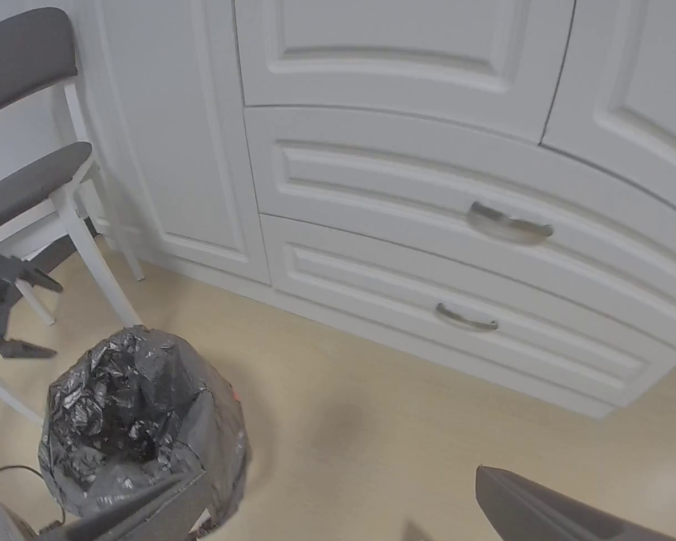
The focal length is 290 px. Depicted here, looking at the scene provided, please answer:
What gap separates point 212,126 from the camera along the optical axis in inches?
17.91

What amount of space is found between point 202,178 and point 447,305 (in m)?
0.513

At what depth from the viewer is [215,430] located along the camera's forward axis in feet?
0.795

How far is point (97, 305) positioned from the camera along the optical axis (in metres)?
0.711

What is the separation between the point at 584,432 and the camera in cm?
43.1

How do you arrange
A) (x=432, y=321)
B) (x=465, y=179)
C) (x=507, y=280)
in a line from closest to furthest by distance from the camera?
(x=465, y=179), (x=507, y=280), (x=432, y=321)

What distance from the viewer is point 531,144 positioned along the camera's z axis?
0.289 metres

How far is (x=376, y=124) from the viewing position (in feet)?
1.165

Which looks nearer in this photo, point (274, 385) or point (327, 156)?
point (327, 156)

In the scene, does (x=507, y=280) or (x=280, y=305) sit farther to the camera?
(x=280, y=305)

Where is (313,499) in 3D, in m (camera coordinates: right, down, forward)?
(-0.039, 0.358, 0.365)

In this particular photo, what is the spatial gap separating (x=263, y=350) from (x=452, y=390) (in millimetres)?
411

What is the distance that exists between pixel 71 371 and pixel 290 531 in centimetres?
39.0

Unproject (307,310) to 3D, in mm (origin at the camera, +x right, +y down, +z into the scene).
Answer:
(-69, 88, 651)

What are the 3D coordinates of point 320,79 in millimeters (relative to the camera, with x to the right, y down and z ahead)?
(-22, -248, 349)

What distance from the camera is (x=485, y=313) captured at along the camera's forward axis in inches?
17.36

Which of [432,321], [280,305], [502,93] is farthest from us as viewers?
[280,305]

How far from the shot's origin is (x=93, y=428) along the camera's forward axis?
258mm

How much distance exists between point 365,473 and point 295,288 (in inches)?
15.24

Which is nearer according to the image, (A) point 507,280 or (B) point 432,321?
(A) point 507,280

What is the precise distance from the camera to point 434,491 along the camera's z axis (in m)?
0.372

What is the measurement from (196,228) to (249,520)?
0.600 metres

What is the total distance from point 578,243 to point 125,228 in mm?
1066
